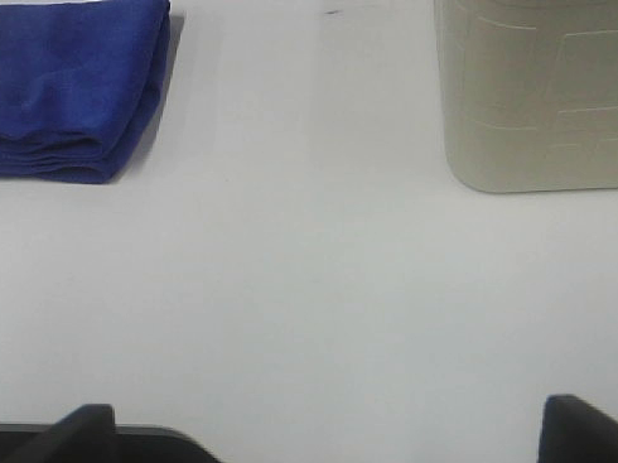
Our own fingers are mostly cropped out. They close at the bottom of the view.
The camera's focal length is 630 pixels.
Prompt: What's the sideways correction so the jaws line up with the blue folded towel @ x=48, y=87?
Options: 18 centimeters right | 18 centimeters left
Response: 18 centimeters left

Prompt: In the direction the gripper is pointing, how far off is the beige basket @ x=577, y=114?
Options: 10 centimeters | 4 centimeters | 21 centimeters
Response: 21 centimeters

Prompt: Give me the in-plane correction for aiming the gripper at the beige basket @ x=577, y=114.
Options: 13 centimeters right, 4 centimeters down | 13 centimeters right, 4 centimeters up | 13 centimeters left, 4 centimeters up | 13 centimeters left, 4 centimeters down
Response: 13 centimeters right, 4 centimeters up

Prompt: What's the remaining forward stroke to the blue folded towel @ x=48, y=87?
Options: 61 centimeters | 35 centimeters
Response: 35 centimeters

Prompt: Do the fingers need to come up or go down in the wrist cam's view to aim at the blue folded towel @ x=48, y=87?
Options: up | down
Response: up

